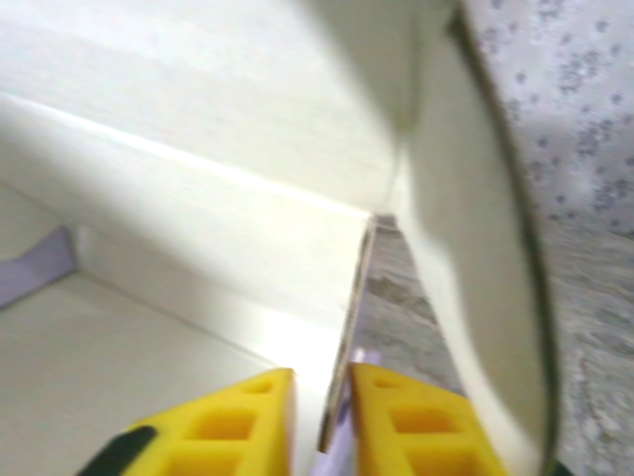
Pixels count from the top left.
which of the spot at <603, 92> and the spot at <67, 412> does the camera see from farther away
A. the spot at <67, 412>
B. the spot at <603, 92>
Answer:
B.
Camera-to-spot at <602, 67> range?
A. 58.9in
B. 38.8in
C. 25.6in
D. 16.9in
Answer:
D.
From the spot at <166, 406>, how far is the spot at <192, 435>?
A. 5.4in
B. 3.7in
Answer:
A.
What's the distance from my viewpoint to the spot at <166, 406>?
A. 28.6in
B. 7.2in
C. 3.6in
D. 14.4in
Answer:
B.
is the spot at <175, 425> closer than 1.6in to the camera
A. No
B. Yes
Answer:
A.
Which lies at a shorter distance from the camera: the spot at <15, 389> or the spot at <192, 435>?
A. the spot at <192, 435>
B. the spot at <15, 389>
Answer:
A.
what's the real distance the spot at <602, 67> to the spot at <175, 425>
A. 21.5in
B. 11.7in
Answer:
A.
